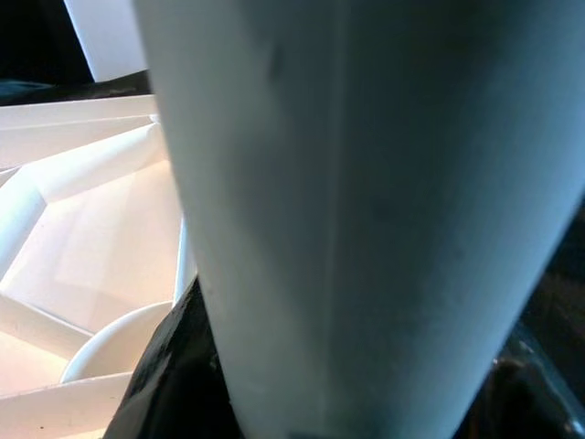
What distance is point 146,283 from the camera at (mm)?
=> 181
How much distance separates the camera from point 427,143 (mm)?
=> 41
How far away from the viewer does point 47,396 sit (mm)?
=> 128
camera to point 190,308 distance pls
In mm, please.
=> 68
Point 101,22 is how far from the camera (mm)?
=> 485
Between point 497,68 and point 12,329, how much farther out is the latter (mm)?
=> 128
